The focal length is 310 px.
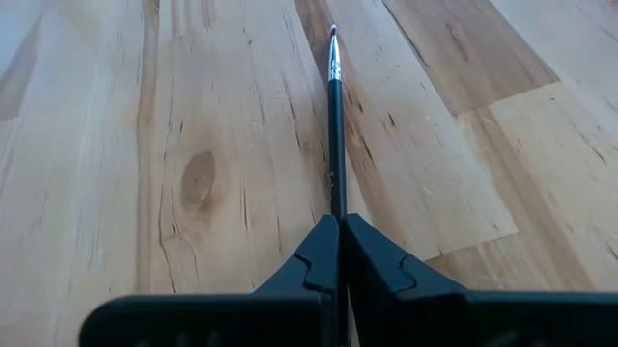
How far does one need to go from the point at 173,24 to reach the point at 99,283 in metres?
0.110

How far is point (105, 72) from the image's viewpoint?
5.29 inches

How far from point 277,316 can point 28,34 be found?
0.668 ft

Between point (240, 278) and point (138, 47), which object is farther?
point (138, 47)

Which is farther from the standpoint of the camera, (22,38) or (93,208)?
(22,38)

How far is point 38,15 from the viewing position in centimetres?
16.0

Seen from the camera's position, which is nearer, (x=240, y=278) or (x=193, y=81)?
(x=240, y=278)

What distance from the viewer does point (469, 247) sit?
82 millimetres

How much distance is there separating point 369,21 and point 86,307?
0.450 feet

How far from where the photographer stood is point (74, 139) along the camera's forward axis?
0.122m

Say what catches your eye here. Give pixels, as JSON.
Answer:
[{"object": "thin black makeup brush", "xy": [336, 125]}]

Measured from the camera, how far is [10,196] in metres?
0.116

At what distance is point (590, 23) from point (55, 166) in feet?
0.644

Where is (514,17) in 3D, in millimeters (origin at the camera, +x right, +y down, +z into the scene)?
(70, -55, 108)

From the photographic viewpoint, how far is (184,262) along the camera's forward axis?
0.094m

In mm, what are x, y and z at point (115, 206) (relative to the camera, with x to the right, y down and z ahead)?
(-69, 11, 107)

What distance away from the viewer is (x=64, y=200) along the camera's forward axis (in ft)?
0.365

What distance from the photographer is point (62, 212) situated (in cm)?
10.9
